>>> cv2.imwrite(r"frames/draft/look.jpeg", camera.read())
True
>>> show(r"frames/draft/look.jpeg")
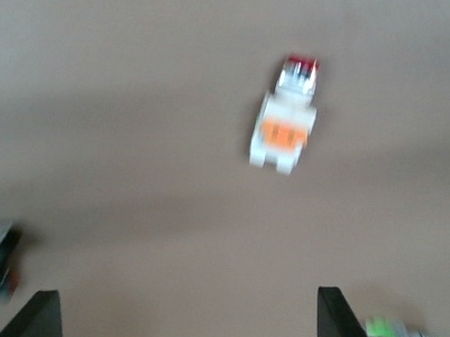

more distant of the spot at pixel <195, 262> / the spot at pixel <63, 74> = the spot at pixel <195, 262>
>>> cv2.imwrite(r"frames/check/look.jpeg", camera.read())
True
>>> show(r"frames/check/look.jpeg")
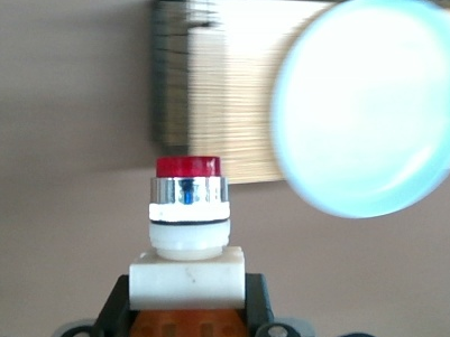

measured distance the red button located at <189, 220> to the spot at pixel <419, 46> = 29 cm
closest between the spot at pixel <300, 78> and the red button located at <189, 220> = the red button located at <189, 220>
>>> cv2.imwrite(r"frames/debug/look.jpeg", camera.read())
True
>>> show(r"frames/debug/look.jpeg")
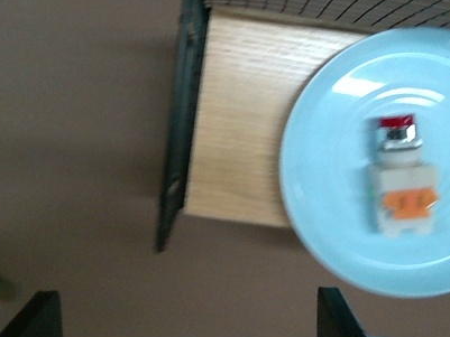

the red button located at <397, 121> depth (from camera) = 29 cm
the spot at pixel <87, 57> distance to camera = 46 cm
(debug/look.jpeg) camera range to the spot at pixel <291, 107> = 29 cm
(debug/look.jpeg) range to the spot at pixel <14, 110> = 46 cm
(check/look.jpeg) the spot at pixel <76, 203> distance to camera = 49 cm
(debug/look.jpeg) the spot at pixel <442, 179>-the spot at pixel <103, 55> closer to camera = the spot at pixel <442, 179>
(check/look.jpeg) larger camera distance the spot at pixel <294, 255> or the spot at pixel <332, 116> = the spot at pixel <294, 255>
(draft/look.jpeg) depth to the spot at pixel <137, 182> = 35 cm
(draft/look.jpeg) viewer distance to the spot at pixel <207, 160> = 35 cm
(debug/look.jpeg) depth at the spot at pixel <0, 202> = 48 cm
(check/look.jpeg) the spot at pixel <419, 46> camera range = 35 cm
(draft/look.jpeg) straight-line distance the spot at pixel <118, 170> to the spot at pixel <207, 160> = 7 cm
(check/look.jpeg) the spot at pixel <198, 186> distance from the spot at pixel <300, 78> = 21 cm
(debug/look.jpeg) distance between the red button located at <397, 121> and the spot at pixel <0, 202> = 42 cm
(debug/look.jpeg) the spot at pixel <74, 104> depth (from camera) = 46 cm
